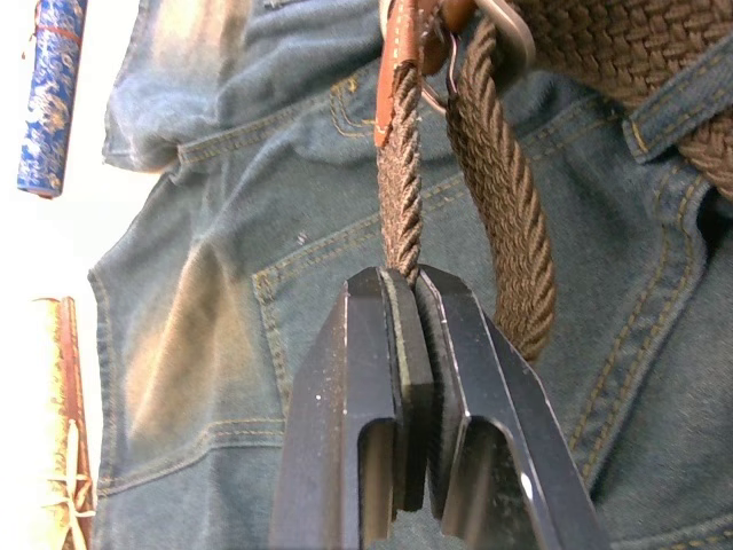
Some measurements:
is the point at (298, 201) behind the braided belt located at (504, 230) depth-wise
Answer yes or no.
yes

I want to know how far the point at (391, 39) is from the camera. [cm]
10.3 cm

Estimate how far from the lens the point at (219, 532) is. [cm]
22.4 cm

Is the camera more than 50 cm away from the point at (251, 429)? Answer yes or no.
no

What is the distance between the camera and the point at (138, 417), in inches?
12.3 in

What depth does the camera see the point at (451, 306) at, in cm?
7.2 cm

